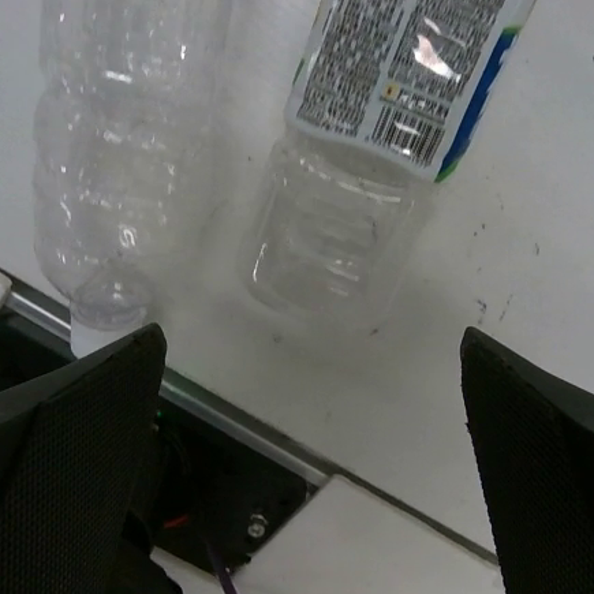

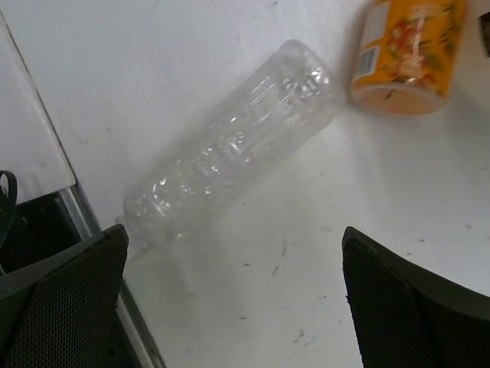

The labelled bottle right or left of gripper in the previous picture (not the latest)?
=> right
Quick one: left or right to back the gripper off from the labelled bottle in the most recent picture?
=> left
